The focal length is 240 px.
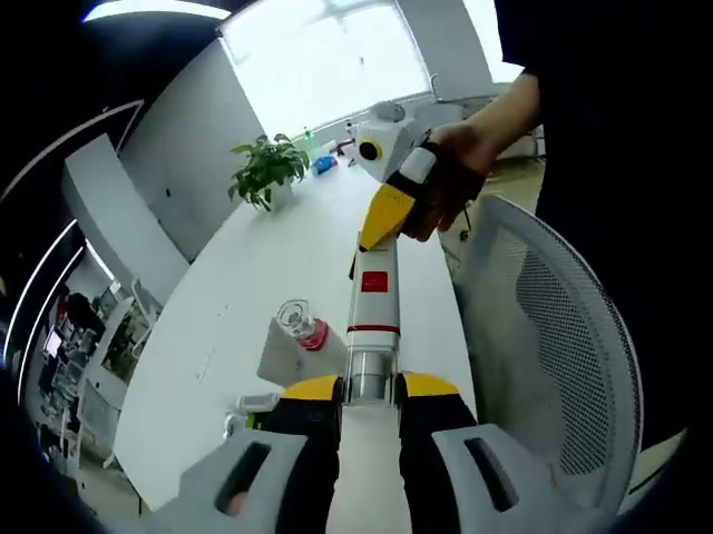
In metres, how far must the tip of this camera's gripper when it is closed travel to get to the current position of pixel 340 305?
0.334

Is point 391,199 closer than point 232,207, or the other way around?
point 391,199

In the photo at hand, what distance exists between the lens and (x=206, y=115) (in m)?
1.861

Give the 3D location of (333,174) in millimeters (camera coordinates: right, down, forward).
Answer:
(-135, -462, 1106)

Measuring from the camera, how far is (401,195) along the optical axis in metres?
0.154

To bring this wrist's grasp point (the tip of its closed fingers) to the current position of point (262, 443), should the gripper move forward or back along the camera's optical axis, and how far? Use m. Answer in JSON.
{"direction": "back", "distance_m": 0.074}

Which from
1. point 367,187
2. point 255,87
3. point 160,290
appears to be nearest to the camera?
point 367,187

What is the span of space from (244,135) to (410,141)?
267.5 centimetres

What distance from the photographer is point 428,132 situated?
21.7 cm

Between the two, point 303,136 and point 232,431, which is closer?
point 232,431

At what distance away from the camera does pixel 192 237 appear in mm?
2931

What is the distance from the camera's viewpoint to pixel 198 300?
715mm

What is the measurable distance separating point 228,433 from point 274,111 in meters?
2.676

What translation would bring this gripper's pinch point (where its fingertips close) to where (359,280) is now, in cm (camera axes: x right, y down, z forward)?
(0.2, -4.2, 1.6)

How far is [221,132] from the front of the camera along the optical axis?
2.037 meters

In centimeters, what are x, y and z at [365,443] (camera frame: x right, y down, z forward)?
(0.7, 23.6, 25.1)

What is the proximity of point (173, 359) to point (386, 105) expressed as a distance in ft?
2.767

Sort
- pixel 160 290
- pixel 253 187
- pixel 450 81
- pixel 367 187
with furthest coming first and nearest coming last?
1. pixel 160 290
2. pixel 450 81
3. pixel 253 187
4. pixel 367 187

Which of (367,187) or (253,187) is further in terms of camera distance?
(253,187)

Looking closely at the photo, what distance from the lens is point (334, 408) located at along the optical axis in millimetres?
79

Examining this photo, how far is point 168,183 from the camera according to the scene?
7.669 feet

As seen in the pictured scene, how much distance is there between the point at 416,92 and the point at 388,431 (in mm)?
2550

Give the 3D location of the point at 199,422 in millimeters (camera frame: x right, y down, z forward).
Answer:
(-353, 341, 340)

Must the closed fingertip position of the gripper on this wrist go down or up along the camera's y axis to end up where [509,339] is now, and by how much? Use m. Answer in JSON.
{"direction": "down", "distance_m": 0.047}

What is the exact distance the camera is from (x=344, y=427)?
27.7 cm

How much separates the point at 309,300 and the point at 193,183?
3.073m

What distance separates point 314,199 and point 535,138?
246.2 cm
